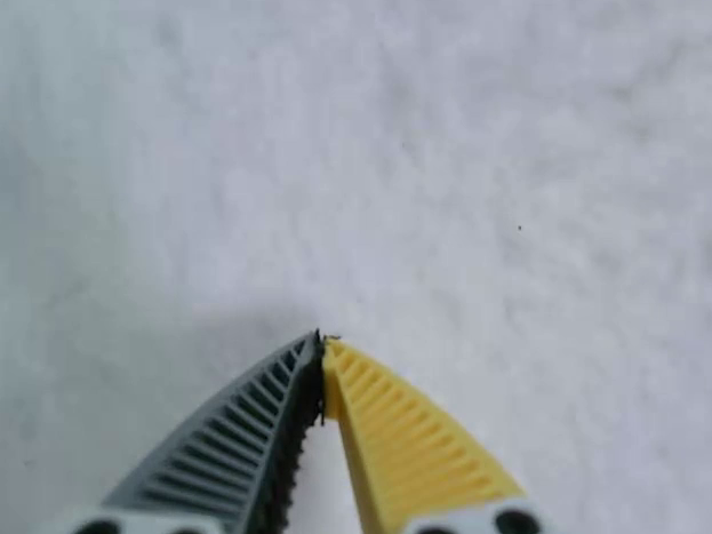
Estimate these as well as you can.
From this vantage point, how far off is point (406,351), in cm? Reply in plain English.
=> Point (406,351) lies at roughly 13.4 centimeters from the camera.
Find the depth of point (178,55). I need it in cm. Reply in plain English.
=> Measured from the camera, point (178,55) is 14.0 centimeters away.
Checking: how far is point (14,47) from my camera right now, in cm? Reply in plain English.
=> The estimated depth of point (14,47) from the camera is 14.0 centimeters.
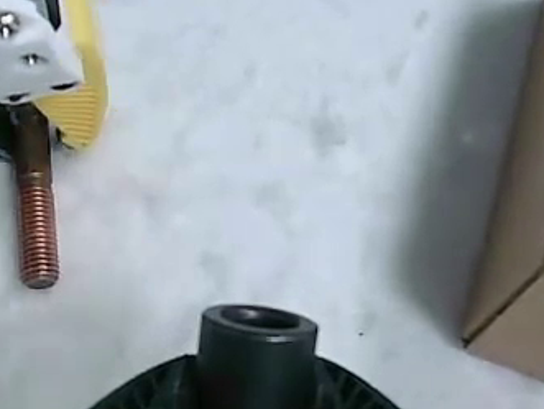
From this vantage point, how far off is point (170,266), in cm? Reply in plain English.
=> Point (170,266) lies at roughly 19.3 centimeters from the camera.
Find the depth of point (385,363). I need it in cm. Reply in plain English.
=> Measured from the camera, point (385,363) is 18.2 centimeters away.
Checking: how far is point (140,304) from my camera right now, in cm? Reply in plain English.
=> The estimated depth of point (140,304) from the camera is 18.7 centimeters.
